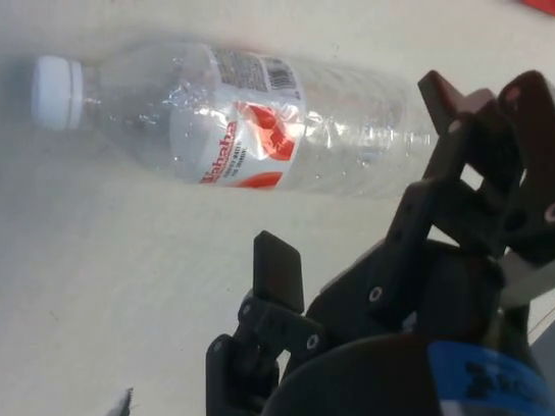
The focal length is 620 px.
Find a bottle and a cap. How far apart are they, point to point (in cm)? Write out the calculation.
Bottle: pixel (207, 114), depth ≈ 28.5 cm
Cap: pixel (57, 84), depth ≈ 27.1 cm
Gap across the image ≈ 6.4 cm
Depth gap = 28.5 − 27.1 = 1.4 cm
Straight-line distance = √(gap across the image² + depth gap²) = √(6.4² + 1.4²) = 6.6 cm
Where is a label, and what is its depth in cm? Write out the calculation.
Location: (252, 145)
Edge pixels: (247, 186), (259, 55)
Size in pixels = √((259 − 247)² + (186 − 55)²) = 132 px
Actual size ≈ 6.5 cm
Depth = focal length × actual size / size in pixels = 620 × 6.5 / 132 = 30.5 cm
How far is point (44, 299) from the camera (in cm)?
40.4
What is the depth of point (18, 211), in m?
0.355
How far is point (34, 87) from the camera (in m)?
0.279
